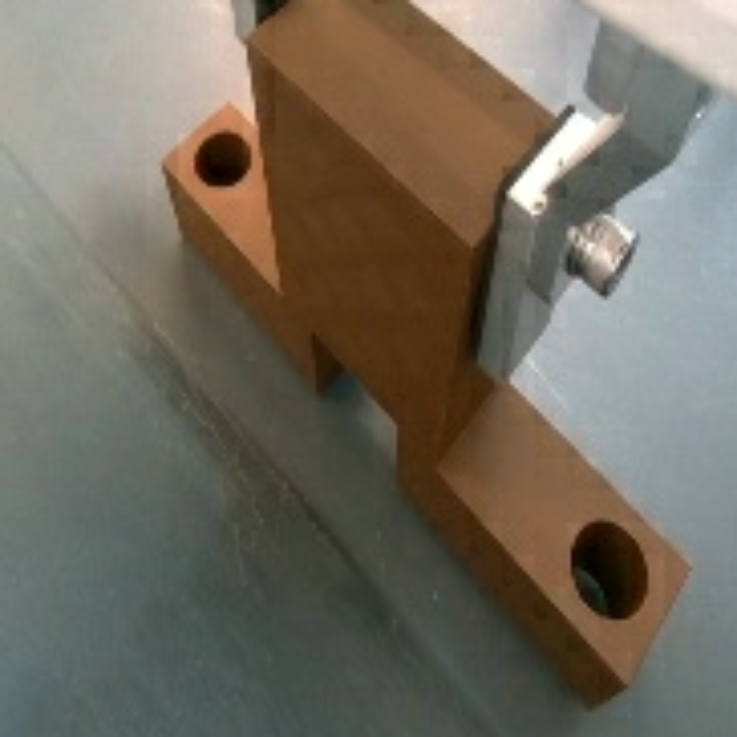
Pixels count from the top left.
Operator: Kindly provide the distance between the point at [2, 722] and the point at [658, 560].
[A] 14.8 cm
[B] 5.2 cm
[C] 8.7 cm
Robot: [A] 14.8 cm
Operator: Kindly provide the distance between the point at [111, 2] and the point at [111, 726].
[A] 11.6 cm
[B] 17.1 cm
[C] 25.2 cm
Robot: [C] 25.2 cm
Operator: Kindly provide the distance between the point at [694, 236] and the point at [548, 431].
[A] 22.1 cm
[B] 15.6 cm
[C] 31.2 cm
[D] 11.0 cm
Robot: [D] 11.0 cm
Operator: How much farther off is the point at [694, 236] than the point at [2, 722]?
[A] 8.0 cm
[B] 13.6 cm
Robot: [B] 13.6 cm
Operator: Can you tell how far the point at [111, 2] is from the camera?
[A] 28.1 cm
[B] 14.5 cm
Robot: [A] 28.1 cm
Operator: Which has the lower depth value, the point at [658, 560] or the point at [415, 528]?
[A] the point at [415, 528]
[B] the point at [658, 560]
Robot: [B] the point at [658, 560]
